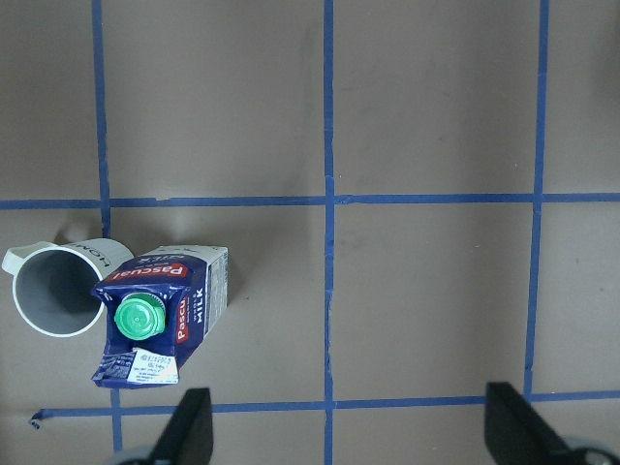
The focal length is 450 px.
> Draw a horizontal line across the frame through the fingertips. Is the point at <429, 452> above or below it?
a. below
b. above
a
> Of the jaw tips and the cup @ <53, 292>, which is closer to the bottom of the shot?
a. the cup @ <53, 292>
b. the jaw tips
b
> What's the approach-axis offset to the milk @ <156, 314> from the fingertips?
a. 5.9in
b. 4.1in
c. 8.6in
a
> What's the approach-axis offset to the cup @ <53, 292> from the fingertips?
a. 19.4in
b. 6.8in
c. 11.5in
c
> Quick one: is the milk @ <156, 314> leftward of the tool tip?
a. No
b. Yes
b
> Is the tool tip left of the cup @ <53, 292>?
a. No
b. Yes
a
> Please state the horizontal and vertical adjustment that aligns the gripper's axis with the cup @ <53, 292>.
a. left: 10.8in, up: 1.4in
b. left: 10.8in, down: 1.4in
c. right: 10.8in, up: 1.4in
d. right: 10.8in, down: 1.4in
b
